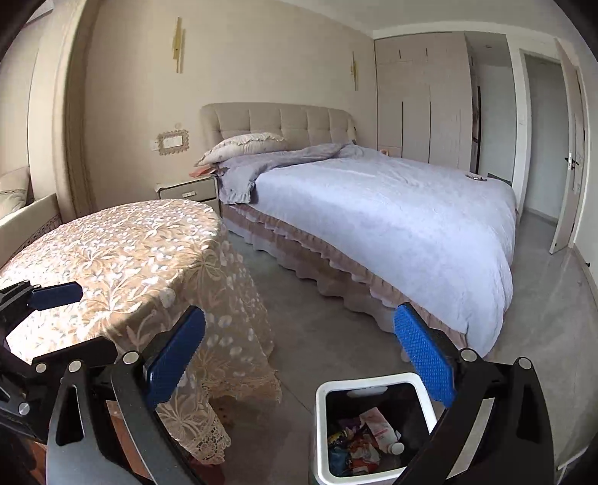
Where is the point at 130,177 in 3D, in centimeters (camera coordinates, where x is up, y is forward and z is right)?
(54.2, 151.1, -138.8)

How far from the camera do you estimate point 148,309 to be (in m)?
0.206

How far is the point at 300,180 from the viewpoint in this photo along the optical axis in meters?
1.047

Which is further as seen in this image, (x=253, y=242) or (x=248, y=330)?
(x=253, y=242)

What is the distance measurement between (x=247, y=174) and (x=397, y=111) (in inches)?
109.07

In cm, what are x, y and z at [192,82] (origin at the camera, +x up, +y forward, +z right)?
(139.9, 153.9, -92.9)

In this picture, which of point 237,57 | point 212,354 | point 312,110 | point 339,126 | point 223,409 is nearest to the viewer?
point 212,354

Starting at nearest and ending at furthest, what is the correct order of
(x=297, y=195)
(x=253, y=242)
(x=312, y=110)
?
(x=297, y=195), (x=253, y=242), (x=312, y=110)

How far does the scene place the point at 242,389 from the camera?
1.340 feet

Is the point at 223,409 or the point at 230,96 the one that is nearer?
the point at 223,409

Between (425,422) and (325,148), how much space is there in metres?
2.028

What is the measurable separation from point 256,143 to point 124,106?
1.208 meters

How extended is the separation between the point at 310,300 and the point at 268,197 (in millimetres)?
559

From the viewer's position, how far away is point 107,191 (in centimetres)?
140.1

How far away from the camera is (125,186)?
150.4cm

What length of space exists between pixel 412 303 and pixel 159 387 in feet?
2.211

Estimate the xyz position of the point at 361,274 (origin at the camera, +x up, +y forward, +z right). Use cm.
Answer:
(-11.1, 78.3, 21.5)

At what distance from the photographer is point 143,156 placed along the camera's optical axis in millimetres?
1528

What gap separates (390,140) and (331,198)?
9.543 ft

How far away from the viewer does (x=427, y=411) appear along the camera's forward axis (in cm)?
28.2

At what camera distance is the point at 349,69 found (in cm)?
248.1

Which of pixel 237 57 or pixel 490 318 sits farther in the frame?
pixel 237 57

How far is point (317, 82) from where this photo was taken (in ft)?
7.503
